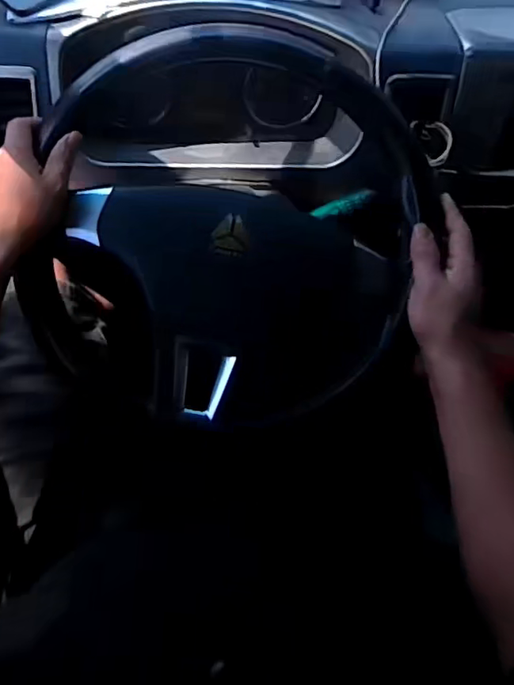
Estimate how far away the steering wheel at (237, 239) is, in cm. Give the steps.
Edge pixels: (49, 239), (444, 236)
Actual size ≈ 41.0 cm
Size in pixels = √((444 − 49)² + (239 − 236)²) = 395 px
Focal length ≈ 560 px
Depth = focal length × actual size / size in pixels = 560 × 41.0 / 395 = 58.1 cm
